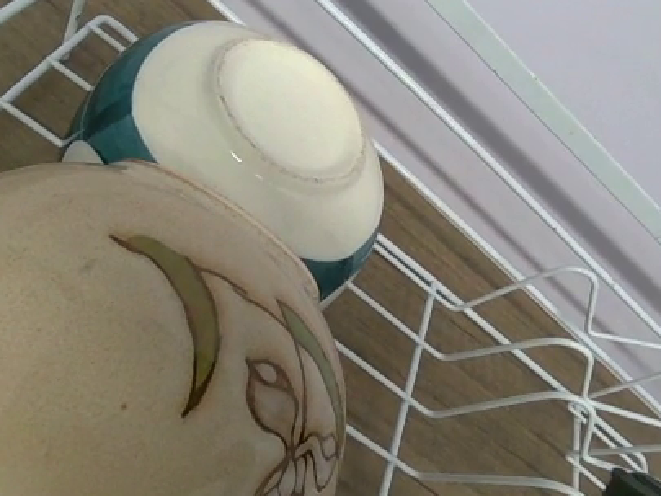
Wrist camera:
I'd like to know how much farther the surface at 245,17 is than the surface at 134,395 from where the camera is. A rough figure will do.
In this image, the surface at 245,17 is behind the surface at 134,395 by roughly 277 mm.
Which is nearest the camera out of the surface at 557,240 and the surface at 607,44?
Between the surface at 607,44 and the surface at 557,240, the nearer to the camera turns out to be the surface at 607,44.
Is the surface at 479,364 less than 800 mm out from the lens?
yep
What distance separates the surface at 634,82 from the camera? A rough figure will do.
In camera coordinates, the surface at 634,82 has a depth of 319 mm.
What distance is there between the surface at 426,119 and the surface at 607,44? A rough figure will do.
Between the surface at 426,119 and the surface at 607,44, the distance is 98 mm.
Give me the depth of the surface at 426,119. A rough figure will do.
The image puts the surface at 426,119 at a depth of 369 mm.
